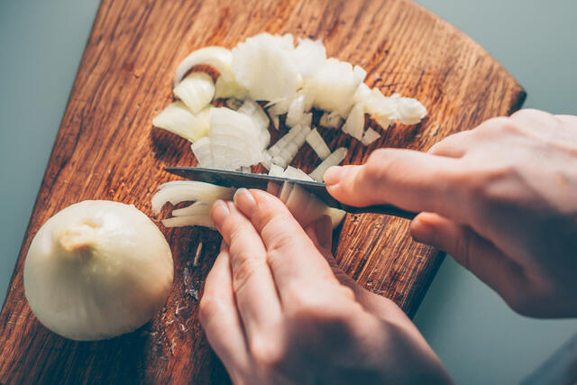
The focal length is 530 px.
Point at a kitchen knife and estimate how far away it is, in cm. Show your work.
Location: (267, 179)
Opposite edges: (164, 169), (415, 214)
Size in the image = √((415 − 164)² + (214 − 169)²) = 255 px
Actual size ≈ 13.0 cm
Depth = focal length × actual size ÷ size in the image = 530 × 13.0 ÷ 255 = 27.0 cm
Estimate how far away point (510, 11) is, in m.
0.403
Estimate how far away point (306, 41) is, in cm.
31.4
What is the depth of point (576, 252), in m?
0.198
